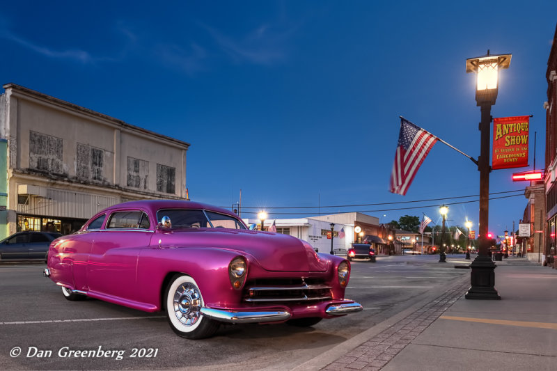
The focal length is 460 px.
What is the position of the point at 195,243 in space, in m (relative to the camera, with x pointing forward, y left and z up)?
(5.23, 0.94, -0.65)

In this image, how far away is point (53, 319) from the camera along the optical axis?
601 cm

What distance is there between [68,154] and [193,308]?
27.4 m

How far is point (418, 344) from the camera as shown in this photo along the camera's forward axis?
16.0 feet

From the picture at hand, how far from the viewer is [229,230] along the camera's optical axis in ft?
19.1

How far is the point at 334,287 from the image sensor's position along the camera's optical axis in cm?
553

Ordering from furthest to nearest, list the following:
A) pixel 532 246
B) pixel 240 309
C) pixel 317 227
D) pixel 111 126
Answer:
pixel 317 227 → pixel 532 246 → pixel 111 126 → pixel 240 309

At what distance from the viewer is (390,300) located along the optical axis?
9641mm

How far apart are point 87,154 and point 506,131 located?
26.4 meters

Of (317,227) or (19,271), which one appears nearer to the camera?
(19,271)

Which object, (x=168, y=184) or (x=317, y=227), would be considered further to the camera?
(x=317, y=227)

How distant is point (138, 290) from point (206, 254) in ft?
4.17

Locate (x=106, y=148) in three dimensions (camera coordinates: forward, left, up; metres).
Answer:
(31.72, 11.72, 2.52)

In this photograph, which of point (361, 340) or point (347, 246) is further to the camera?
point (347, 246)

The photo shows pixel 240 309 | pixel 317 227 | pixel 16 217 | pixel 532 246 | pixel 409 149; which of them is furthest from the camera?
pixel 317 227

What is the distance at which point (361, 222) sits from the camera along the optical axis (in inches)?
3091

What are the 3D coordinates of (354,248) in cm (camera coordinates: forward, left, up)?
(3066, -499, -418)

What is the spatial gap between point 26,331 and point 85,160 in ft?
88.9

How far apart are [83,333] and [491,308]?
6.39 metres

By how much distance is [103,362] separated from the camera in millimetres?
4219

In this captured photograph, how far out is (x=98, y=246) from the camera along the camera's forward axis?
6430 millimetres

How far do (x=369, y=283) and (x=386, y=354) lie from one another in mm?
9169

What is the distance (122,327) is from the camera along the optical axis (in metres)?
5.68
